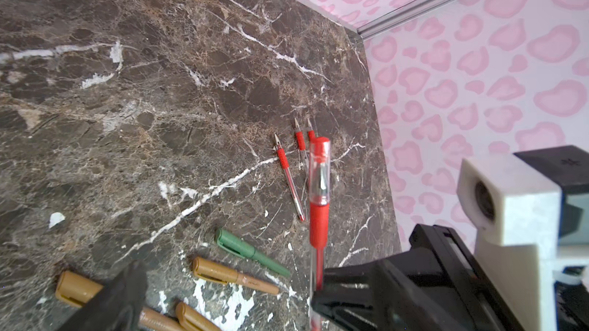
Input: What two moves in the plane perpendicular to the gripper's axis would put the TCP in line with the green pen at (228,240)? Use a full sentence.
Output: To center the green pen at (228,240) on the tool axis, the gripper moves 34mm left and 140mm down.
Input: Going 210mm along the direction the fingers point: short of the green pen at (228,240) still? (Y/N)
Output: N
